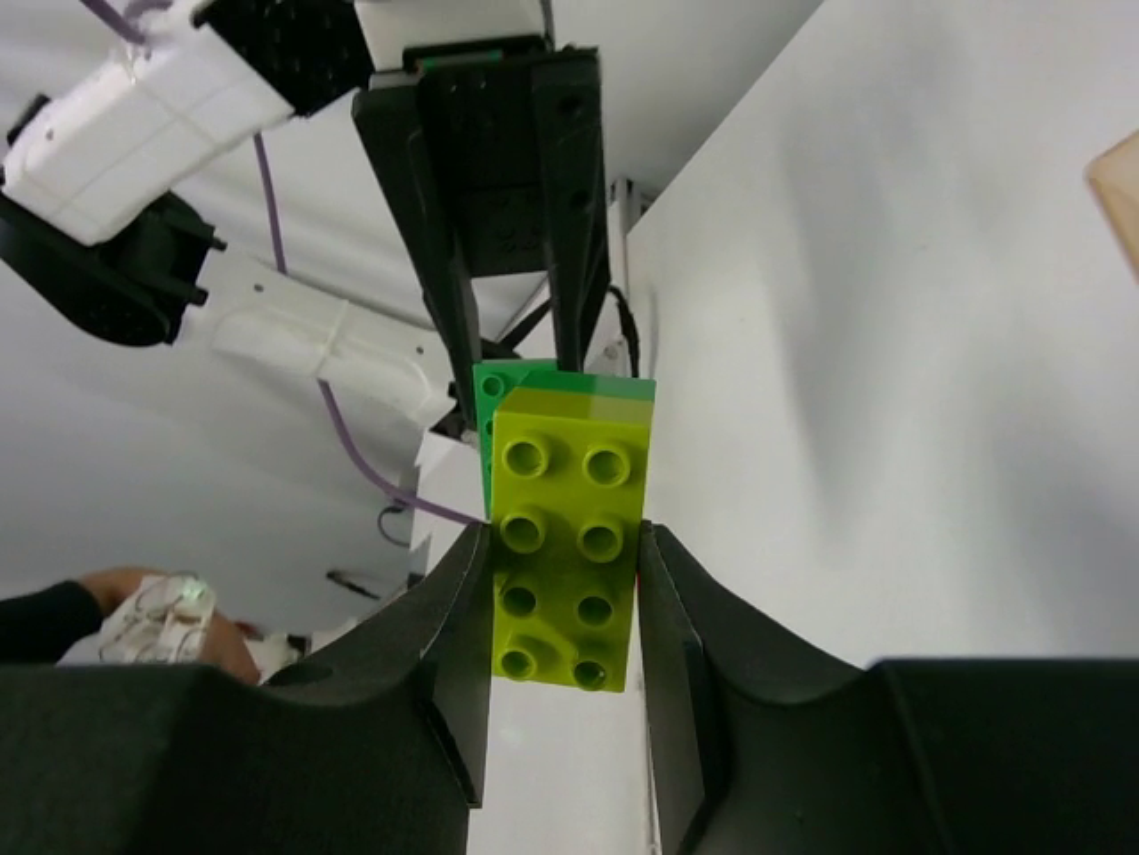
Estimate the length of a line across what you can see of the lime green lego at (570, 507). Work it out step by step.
Real span ≈ 6.1 cm
Endpoints: (566, 684), (573, 392)
Apparent span = sqrt((573 - 566)^2 + (684 - 392)^2) = 292 px
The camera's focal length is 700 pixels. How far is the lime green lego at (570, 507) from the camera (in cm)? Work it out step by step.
Distance = focal length * real span / apparent span = 700 * 6.1 / 292 = 14.6 cm
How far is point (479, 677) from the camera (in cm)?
7.0
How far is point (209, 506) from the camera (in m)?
1.514
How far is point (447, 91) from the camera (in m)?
0.235
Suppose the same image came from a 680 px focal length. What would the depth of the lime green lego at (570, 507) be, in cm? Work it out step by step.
Distance = focal length * real span / apparent span = 680 * 6.1 / 292 = 14.2 cm
